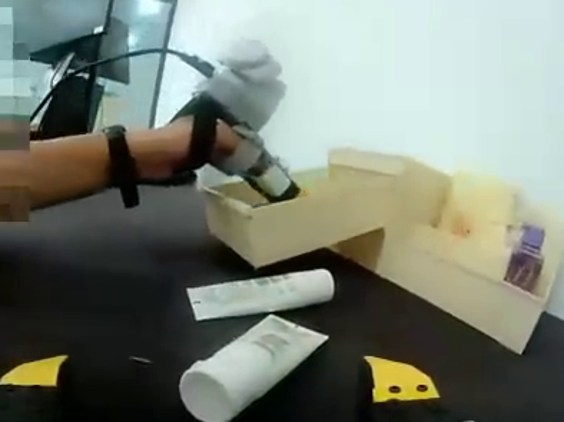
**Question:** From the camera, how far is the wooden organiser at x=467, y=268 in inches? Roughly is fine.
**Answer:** Looks like 10 inches.

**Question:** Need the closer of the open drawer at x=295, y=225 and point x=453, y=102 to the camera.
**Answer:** Should be the open drawer at x=295, y=225.

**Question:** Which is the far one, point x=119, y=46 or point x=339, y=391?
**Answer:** Point x=119, y=46 sits farther back.

